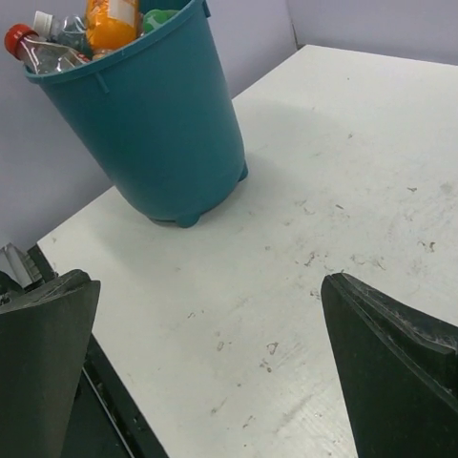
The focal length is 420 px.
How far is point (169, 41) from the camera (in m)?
0.439
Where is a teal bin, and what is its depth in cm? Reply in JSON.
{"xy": [142, 102], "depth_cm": 46.3}
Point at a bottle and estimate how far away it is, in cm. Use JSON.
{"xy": [49, 57], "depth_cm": 48.7}
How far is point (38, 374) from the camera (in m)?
0.101
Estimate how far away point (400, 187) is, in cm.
53.1
